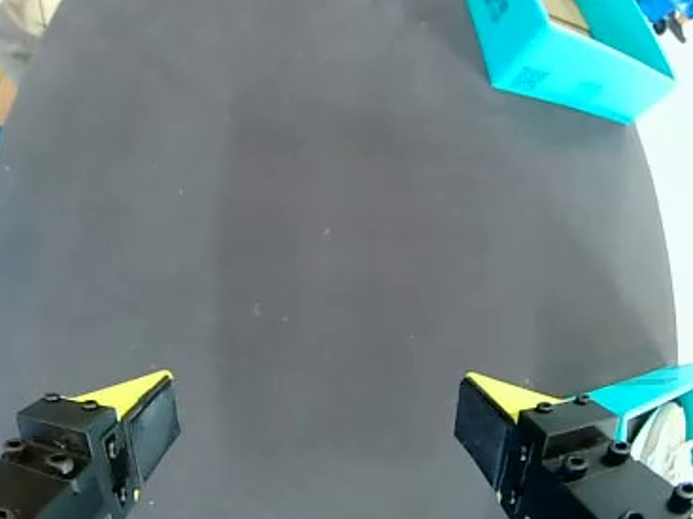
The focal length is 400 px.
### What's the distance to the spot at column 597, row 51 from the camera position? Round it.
38 cm

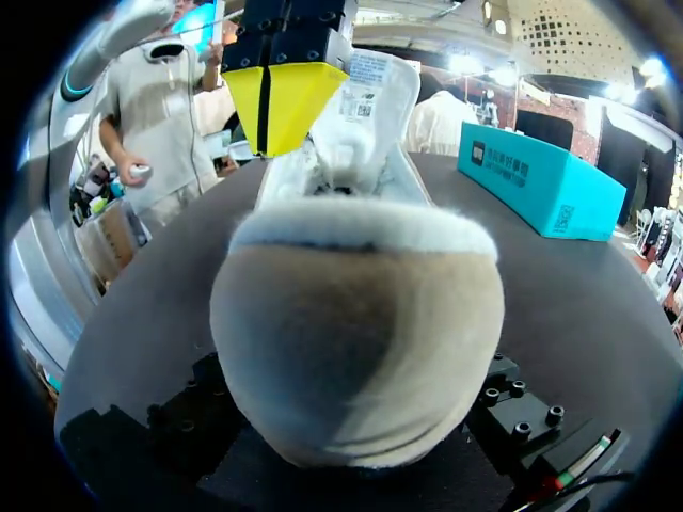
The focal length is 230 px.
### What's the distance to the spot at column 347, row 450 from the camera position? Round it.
4 cm

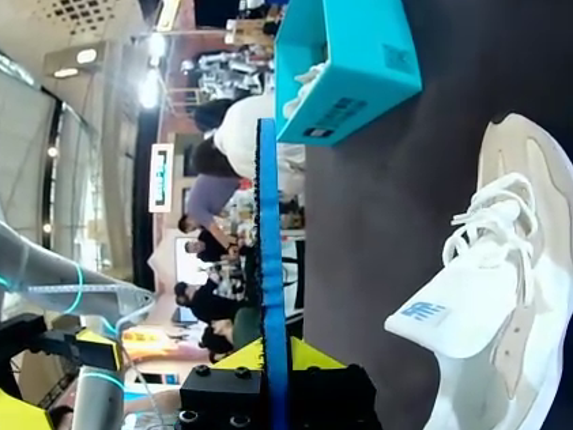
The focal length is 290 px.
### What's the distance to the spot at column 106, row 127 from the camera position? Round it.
542 cm

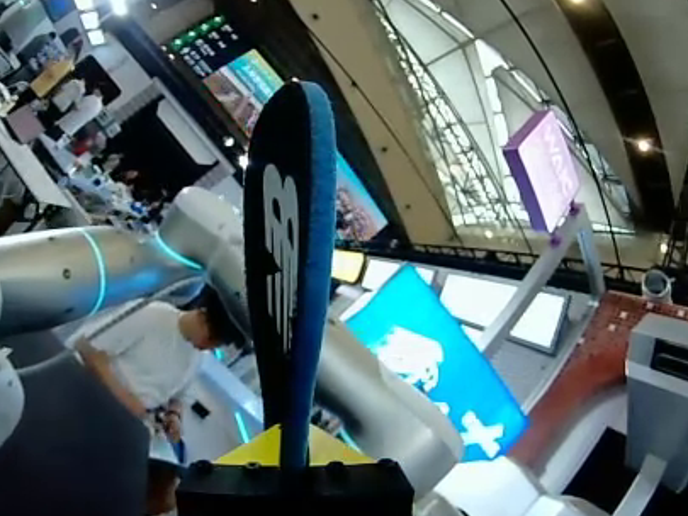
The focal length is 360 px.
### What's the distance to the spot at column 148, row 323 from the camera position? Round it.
130 cm

